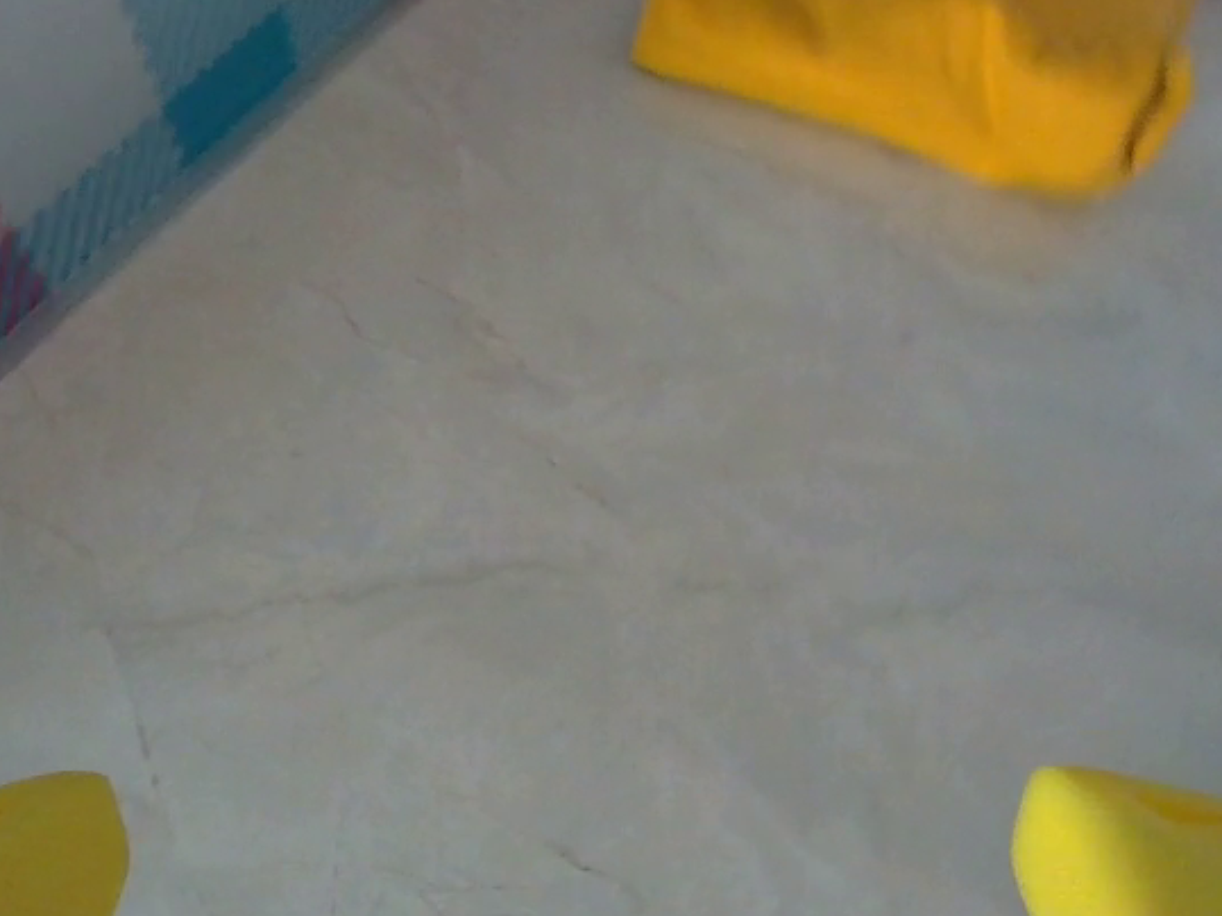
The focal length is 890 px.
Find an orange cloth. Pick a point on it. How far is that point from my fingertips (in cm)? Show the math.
Where the fingertips would meet: at (568, 820), depth ≈ 9.3 cm
Orange cloth: at (1019, 60), depth ≈ 31.2 cm
Ahead = object depth - fingertip depth = 31.2 - 9.3 = 21.9 cm
Right of the fingertips ≈ 16.2 cm
Down from the fingertips ≈ -18.5 cm
Total distance = sqrt(ahead^2 + right^2 + down^2) = sqrt(21.9^2 + 16.2^2 + (-18.5)^2) = 32.9 cm
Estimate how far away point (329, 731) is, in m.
0.233
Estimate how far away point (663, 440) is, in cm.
28.1
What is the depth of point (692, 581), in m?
0.257
